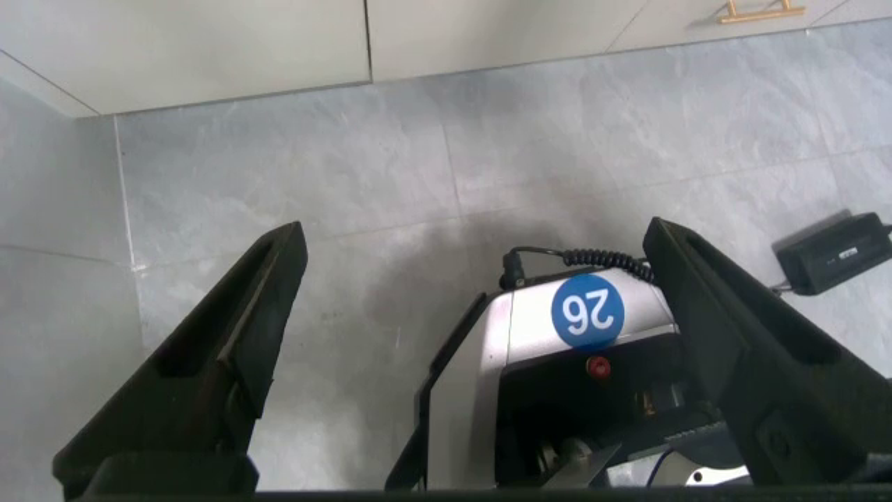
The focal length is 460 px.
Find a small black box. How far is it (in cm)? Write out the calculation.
Location: (834, 251)
Edge pixels: (825, 229), (849, 277)
Size in the image = √((849 − 825)² + (277 − 229)²) = 54 px
Physical size ≈ 10.3 cm
Distance from the camera = focal length × physical size / size in the image = 460 × 10.3 / 54 = 87.7 cm
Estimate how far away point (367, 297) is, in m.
0.796
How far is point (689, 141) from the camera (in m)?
0.907
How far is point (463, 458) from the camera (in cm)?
56.0
